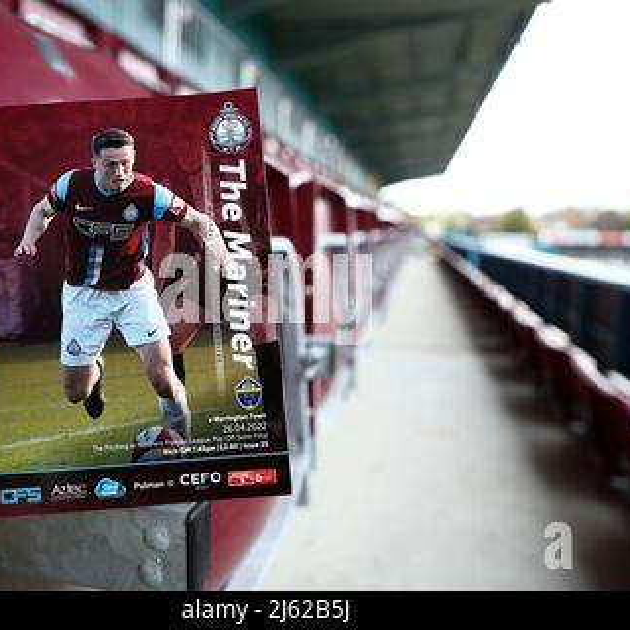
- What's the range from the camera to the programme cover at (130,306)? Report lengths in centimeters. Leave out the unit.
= 53.8
